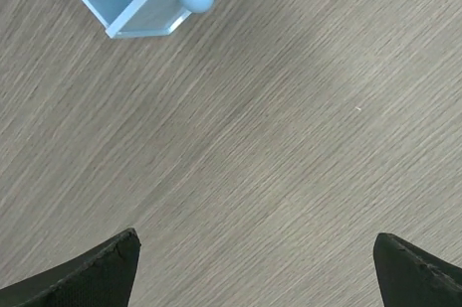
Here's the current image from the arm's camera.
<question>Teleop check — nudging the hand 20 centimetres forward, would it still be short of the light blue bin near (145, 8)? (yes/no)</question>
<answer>No</answer>
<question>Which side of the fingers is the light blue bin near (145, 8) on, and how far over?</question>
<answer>Left by 0.053 metres</answer>
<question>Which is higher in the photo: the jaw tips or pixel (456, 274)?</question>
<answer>The jaw tips</answer>
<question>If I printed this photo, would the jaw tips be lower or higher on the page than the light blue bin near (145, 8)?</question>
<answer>Lower</answer>
